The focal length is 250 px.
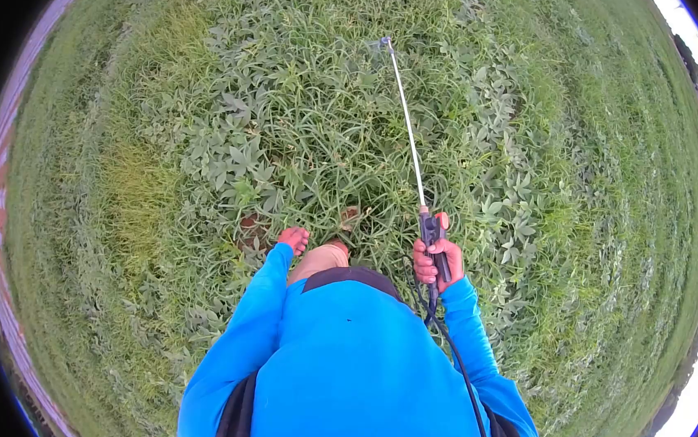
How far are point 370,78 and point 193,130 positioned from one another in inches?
33.84

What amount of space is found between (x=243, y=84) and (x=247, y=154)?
0.355 meters

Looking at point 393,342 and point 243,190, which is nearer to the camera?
point 393,342

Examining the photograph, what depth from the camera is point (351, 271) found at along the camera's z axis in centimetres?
55.8

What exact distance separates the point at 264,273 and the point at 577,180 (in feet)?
6.445

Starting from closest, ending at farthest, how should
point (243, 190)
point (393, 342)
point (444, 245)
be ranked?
point (393, 342)
point (444, 245)
point (243, 190)

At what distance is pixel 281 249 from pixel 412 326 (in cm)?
39.0

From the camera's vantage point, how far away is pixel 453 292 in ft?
1.468

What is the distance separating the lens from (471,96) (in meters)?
1.010

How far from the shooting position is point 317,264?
0.653 m

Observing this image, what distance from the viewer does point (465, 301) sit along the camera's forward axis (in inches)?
17.00

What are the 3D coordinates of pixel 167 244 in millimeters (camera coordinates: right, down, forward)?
(-912, 122, 1015)

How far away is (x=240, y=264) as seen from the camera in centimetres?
94.3

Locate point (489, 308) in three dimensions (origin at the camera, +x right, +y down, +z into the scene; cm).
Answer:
(69.1, 44.6, 104.8)

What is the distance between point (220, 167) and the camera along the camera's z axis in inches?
39.20

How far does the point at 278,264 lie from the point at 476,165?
0.935 metres

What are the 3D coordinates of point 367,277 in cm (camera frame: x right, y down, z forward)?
(4.1, 13.4, 55.9)

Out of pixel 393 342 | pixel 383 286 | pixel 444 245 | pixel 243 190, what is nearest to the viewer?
pixel 393 342

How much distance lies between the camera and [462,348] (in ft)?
1.299

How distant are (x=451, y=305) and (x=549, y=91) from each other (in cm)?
153.9

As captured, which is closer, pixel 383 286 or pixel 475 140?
pixel 383 286

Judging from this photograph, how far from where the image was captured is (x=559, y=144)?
107.3 cm
